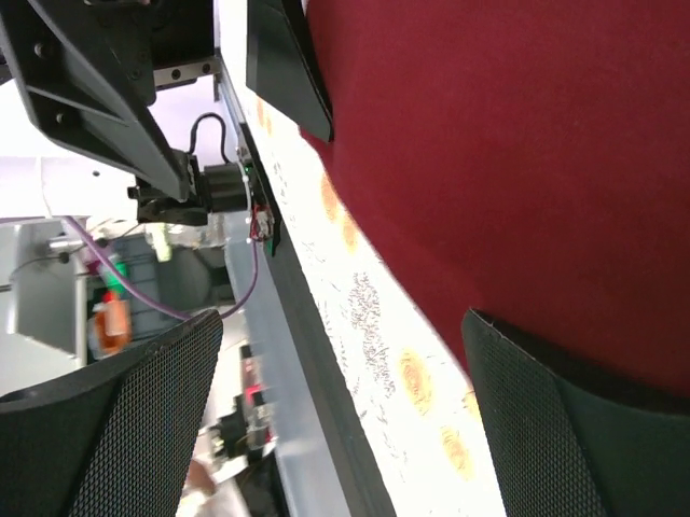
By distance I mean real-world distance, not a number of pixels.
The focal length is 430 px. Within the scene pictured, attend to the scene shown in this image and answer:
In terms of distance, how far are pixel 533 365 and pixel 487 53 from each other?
86mm

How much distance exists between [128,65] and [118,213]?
299 mm

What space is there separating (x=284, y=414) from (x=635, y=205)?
2.058ft

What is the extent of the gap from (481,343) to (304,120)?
0.164 meters

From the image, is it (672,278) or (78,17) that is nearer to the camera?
(672,278)

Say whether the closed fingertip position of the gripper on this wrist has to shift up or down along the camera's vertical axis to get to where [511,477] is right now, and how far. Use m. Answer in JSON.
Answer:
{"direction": "down", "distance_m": 0.035}

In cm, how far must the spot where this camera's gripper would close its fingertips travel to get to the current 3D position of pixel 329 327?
21.3

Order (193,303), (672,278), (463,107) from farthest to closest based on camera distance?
(193,303) > (463,107) > (672,278)

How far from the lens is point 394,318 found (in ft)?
0.799

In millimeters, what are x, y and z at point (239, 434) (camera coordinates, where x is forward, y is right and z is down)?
(1037, -260, 422)

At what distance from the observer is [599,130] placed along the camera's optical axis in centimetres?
9.4

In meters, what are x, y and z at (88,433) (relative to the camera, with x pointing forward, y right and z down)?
(0.073, -0.044, 0.030)

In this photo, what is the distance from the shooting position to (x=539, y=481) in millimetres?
91

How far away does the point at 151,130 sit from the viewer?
0.546 feet

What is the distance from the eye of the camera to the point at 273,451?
101.3 centimetres

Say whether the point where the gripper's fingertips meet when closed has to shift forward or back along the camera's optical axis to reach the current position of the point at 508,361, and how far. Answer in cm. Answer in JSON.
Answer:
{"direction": "back", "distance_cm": 4.1}

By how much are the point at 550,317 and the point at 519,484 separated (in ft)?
0.148

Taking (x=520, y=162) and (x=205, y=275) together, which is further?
(x=205, y=275)

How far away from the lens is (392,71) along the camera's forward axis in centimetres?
16.3

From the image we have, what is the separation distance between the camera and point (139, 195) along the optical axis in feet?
1.483

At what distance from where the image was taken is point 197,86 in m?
0.716

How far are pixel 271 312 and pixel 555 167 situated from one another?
0.533 meters

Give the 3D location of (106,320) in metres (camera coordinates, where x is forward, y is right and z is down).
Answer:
(2.402, -1.367, 0.327)

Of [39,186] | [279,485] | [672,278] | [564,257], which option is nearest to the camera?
[672,278]

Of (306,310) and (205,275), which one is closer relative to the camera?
(306,310)

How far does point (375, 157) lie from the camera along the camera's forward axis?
0.627 ft

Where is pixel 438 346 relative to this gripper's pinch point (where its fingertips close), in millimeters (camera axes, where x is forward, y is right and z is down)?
(54, 46, 21)
